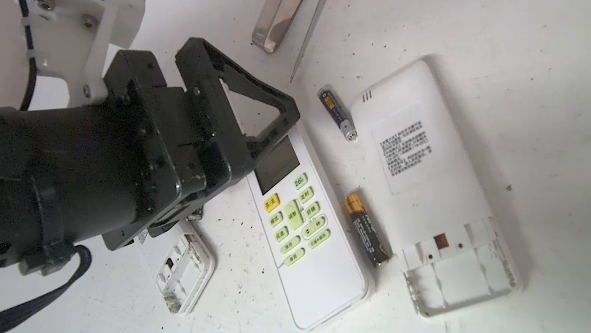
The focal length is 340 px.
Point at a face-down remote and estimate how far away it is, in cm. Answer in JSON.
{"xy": [429, 169], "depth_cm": 17.8}
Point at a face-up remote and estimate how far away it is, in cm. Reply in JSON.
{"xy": [318, 280], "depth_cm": 20.0}
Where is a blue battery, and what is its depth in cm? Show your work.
Pixel: (336, 112)
Opposite edges: (322, 89), (356, 139)
Size in the image = sqrt((356 - 322)^2 + (139 - 89)^2) = 60 px
True size ≈ 4.2 cm
Distance from the camera = focal length * true size / size in the image = 340 * 4.2 / 60 = 23.8 cm
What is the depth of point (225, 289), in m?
0.26
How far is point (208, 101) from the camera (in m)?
0.16
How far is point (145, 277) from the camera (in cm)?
31.3
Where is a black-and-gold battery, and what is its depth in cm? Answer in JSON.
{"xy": [368, 230], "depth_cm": 19.9}
